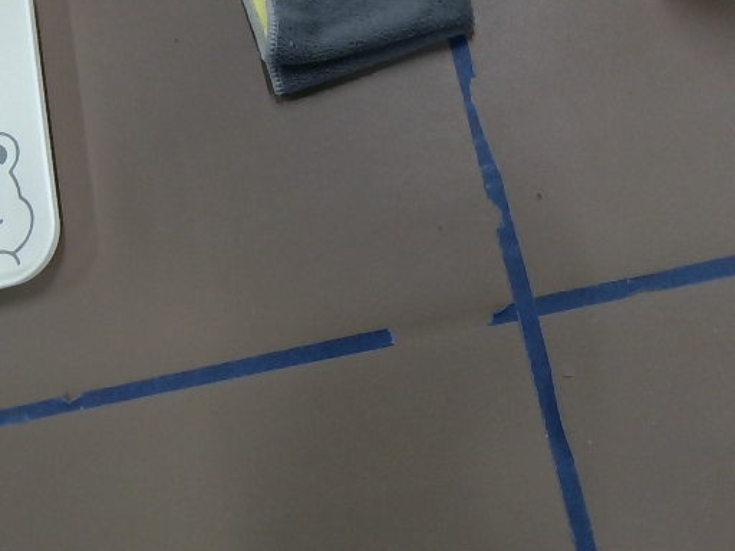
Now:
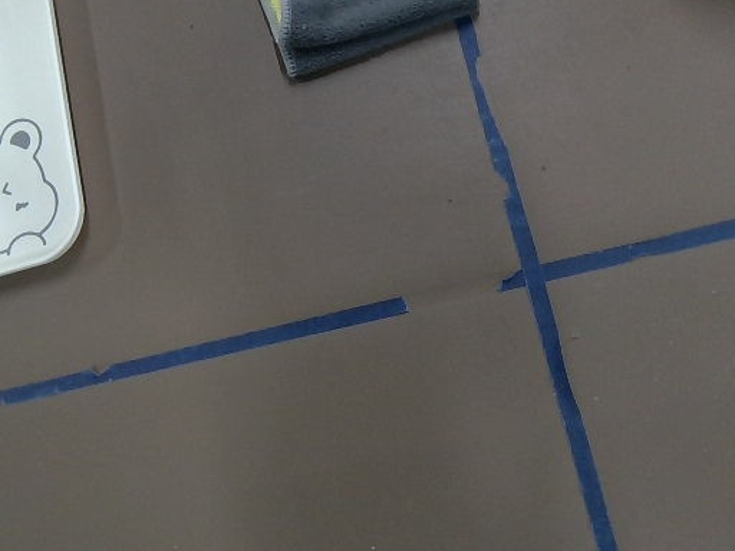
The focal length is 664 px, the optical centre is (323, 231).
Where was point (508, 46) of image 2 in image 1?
[504, 68]
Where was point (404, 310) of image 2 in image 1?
[389, 343]
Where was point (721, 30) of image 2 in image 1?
[726, 56]
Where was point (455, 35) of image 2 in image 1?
[449, 54]
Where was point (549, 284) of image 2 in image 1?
[542, 319]
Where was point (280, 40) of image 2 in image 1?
[267, 57]
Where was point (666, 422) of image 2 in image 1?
[664, 468]
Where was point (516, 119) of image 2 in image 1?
[510, 144]
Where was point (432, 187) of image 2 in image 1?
[422, 213]
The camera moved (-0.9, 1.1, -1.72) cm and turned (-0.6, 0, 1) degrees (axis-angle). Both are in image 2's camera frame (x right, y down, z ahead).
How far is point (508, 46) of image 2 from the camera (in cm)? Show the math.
Match in image 1: (504, 68)
Lens distortion: small
Without the rotation = (504, 68) rotated by (0.6, 0, -1) degrees = (502, 57)
Shift in y = 57 - 46 = 11 px
Pixels from centre = 57 - 231 = -174 px
Depth = (focal length × move down - pixels from centre × move ahead) / shift = (664 × 1.1 - (-174) × (-1.72)) / 11 = (730.4 - 299.28) / 11 = 431.12 / 11 = 39.2 cm
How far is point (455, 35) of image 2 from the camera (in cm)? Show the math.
Match in image 1: (449, 54)
Lens distortion: small
Without the rotation = (449, 54) rotated by (0.6, 0, -1) degrees = (446, 44)
Shift in x = 446 - 455 = -9 px, too small to triangulate
Depth ≈ 39.6 cm
